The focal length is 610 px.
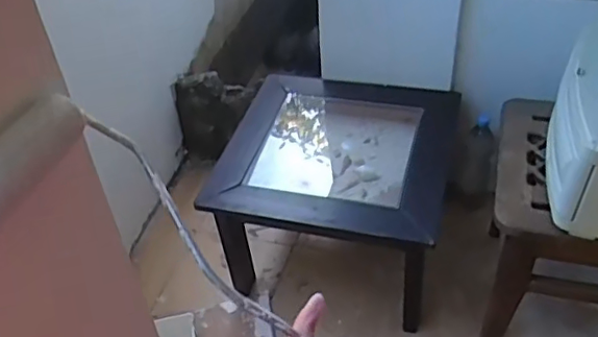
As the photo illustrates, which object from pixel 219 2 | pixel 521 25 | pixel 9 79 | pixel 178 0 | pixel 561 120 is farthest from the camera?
pixel 219 2

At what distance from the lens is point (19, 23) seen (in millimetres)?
349

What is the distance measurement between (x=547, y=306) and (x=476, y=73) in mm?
615

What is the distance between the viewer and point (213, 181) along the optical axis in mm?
1516

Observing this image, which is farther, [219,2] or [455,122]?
[219,2]

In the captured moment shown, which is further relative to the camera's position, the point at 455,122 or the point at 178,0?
the point at 178,0

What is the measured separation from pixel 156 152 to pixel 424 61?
2.875 ft

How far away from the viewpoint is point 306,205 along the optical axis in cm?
142.1

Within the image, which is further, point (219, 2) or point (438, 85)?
point (219, 2)

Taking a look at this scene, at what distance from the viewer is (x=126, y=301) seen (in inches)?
20.72

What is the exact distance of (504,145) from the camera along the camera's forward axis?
139.5cm

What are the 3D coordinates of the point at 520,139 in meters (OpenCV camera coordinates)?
(0.509, -0.067, 1.403)

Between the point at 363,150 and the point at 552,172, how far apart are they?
523mm

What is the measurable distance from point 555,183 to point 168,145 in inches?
48.73

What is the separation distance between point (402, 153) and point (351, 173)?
0.490 ft

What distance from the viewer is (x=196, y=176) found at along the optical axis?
6.835ft

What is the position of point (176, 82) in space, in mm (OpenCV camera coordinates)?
(-408, -285, 2023)

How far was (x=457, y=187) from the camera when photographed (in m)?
1.779

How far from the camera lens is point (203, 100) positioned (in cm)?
202.2

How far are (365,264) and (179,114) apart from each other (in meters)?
0.854

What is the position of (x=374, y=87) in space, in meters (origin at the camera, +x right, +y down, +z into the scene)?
(0.221, -0.238, 1.783)

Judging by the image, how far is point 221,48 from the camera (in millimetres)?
2374

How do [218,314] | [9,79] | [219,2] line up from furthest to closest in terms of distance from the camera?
[219,2] > [218,314] > [9,79]
